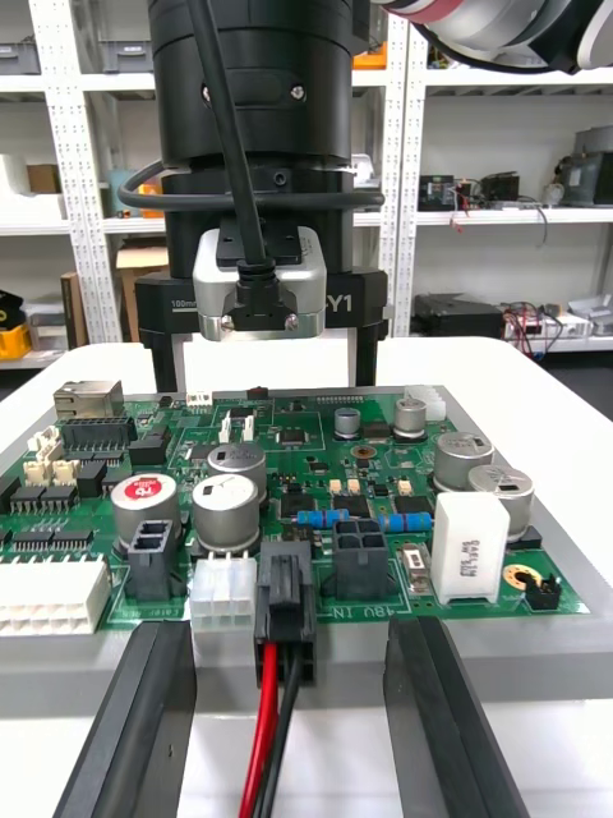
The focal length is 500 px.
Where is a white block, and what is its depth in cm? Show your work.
Location: (468, 543)
Edge pixels: (464, 601), (473, 492)
Apparent span = sqrt((473 - 464)^2 + (601 - 492)^2) = 109 px
Actual span: about 2.7 cm
Depth = focal length * actual span / apparent span = 500 * 2.7 / 109 = 12.4 cm
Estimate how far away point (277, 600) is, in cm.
10.6
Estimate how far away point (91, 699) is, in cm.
11.0
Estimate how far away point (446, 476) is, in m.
0.16
